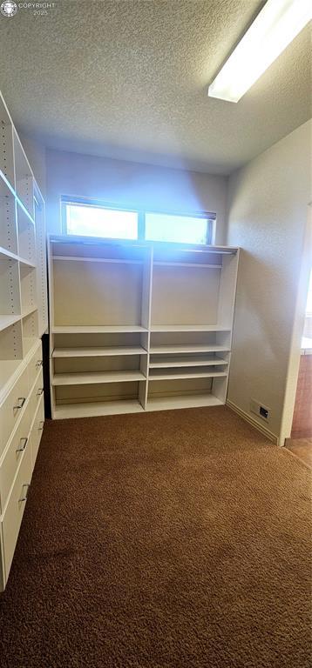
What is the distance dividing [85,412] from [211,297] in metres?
1.93

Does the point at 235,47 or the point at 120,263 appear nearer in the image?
the point at 235,47

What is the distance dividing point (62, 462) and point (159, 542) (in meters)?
0.97

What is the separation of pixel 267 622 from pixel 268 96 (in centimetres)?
285

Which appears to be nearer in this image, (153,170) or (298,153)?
(298,153)

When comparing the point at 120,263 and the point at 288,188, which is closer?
the point at 288,188

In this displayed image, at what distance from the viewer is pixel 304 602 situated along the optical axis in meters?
1.22

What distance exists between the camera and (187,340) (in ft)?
11.0

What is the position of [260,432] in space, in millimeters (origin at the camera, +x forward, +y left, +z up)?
(2674, -996, -946)

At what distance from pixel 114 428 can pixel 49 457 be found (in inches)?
25.7

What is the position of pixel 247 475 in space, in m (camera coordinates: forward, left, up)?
(2.06, -0.68, -1.04)

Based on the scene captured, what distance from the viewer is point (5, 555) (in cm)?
117

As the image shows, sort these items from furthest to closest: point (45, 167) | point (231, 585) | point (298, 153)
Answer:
point (45, 167)
point (298, 153)
point (231, 585)

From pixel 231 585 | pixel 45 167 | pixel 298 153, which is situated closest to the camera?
pixel 231 585

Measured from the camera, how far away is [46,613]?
3.73ft

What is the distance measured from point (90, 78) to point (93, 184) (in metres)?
1.07

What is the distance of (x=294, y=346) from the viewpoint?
7.54 feet

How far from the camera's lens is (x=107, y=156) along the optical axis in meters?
2.75

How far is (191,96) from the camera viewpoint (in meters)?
1.86

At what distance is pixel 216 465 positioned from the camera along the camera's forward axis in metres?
2.16

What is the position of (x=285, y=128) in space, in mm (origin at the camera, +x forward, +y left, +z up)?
(2184, -1011, 1610)

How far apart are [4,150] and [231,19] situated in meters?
1.28

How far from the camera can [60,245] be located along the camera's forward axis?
2750mm
